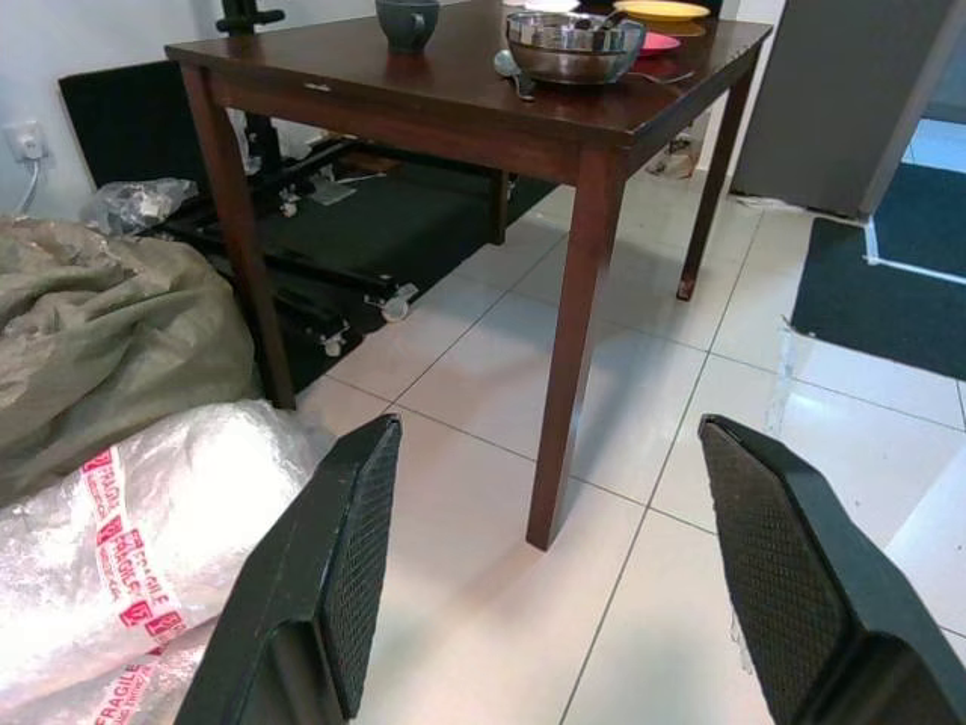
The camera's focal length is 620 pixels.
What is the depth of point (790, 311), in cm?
156.7
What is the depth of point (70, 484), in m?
0.74
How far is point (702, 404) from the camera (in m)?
1.28
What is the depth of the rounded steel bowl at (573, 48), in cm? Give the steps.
Physical size ~ 14.9 cm
Edges: (508, 44), (639, 54)
Apparent size = sqrt((639 - 508)**2 + (54 - 44)**2) = 131 px
Distance from the camera = focal length * physical size / apparent size = 620 * 14.9 / 131 = 70.5 cm
